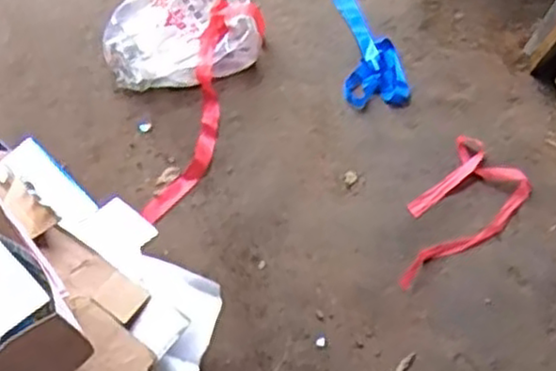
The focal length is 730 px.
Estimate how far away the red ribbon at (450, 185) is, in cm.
128.7
